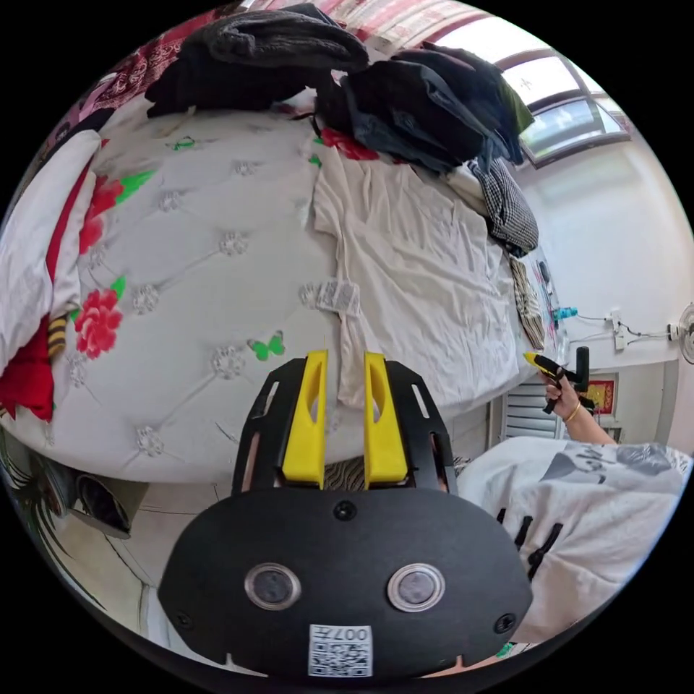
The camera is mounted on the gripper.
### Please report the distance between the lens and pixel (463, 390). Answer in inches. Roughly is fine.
14 in.

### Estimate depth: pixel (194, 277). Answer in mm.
175 mm.

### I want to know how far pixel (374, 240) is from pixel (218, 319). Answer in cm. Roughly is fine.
25 cm.

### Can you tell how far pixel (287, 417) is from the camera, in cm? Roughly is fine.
8 cm.

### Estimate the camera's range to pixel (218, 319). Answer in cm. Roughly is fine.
19 cm.

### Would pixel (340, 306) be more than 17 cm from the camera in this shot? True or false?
True.

